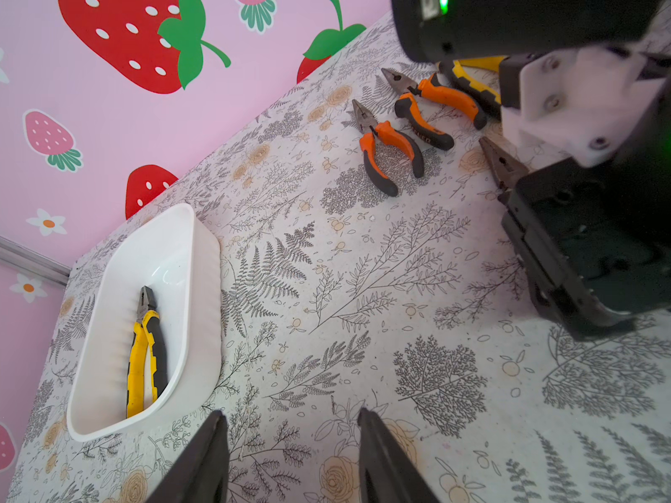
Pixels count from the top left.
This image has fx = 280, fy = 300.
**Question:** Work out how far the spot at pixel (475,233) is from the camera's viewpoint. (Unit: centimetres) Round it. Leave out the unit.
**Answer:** 24

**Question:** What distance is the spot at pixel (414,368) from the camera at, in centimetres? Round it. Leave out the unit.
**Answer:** 21

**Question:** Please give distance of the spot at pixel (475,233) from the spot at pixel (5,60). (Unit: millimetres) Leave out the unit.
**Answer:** 634

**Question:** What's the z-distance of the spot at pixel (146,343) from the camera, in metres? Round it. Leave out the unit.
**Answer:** 0.32

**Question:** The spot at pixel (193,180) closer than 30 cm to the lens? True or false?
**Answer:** false

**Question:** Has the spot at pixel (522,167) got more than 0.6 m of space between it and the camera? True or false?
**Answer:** false

